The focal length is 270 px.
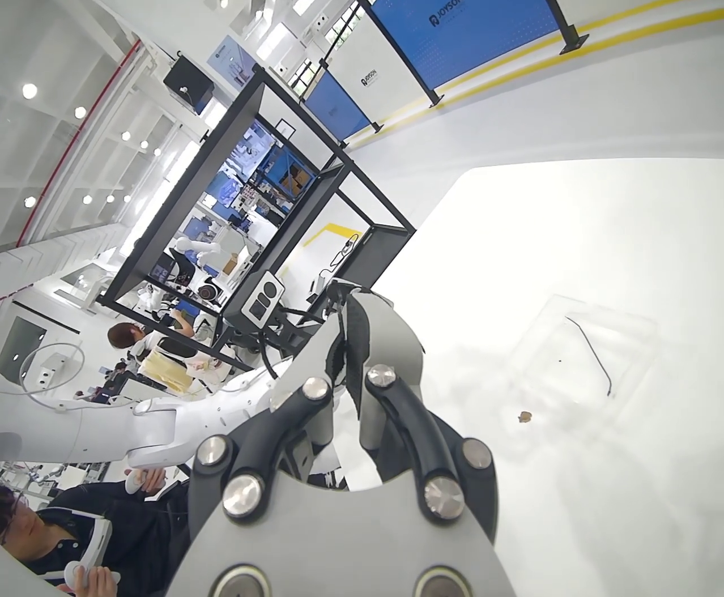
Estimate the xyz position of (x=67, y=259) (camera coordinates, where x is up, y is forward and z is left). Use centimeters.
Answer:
(60.1, 399.6, 462.9)

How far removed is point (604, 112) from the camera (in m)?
1.278

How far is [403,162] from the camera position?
2.819m

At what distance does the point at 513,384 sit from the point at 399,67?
3.797 metres

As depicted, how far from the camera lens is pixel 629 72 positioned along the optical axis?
1291mm

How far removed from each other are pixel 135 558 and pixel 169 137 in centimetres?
561.0

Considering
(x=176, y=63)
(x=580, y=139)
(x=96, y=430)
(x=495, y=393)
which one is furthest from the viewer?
(x=176, y=63)

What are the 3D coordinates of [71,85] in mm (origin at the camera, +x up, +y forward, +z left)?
(2832, 3185, 3855)

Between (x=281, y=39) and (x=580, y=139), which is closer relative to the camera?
(x=580, y=139)

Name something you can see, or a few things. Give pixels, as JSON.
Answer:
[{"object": "clear tray", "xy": [639, 338]}]

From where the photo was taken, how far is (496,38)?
6.855ft

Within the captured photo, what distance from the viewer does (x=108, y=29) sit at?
3148 mm

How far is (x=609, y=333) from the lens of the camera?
0.885 ft

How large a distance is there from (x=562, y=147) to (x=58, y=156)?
19.793ft

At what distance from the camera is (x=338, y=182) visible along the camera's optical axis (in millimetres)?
894

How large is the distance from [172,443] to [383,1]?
11.793 ft

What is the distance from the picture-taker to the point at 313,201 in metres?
0.984

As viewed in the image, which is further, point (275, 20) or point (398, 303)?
point (275, 20)
